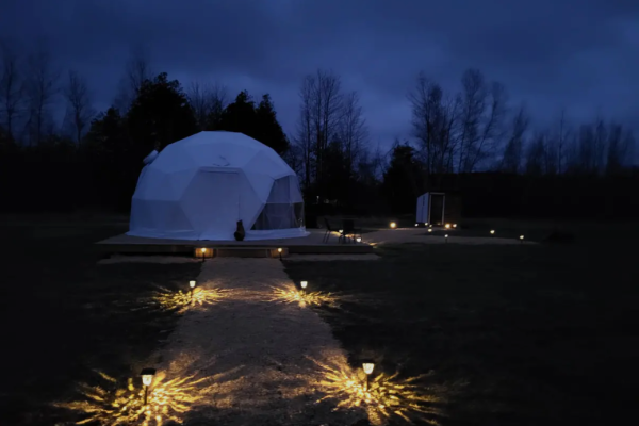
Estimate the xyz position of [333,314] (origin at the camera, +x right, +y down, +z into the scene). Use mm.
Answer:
(198, 1400, 6469)

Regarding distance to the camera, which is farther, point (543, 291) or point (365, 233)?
point (365, 233)

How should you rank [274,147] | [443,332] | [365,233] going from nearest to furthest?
1. [443,332]
2. [365,233]
3. [274,147]

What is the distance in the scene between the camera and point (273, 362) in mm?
4469

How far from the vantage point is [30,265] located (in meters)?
10.9

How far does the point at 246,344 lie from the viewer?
500cm

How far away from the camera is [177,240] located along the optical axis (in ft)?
46.3

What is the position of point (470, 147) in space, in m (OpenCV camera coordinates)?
(11.49, -5.00, 35.84)

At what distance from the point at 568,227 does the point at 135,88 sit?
105 feet

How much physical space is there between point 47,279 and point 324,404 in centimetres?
760

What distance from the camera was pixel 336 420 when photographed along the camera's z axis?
3318mm

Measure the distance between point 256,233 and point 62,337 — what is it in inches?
373

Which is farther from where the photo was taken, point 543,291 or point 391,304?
point 543,291

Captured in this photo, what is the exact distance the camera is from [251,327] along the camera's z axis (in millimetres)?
5664

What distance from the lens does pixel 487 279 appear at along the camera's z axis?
9.76 metres

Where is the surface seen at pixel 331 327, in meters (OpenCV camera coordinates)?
(0.15, 1.41, 5.80)

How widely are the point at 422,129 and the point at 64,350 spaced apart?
32.5m

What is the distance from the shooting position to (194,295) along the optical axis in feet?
24.7

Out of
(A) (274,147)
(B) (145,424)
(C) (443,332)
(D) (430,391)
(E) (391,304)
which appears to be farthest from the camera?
(A) (274,147)

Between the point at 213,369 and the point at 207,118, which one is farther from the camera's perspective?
the point at 207,118

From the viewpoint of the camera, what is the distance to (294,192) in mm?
16469

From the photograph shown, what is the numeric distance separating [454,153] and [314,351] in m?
32.9

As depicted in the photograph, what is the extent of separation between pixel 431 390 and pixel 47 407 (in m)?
3.01
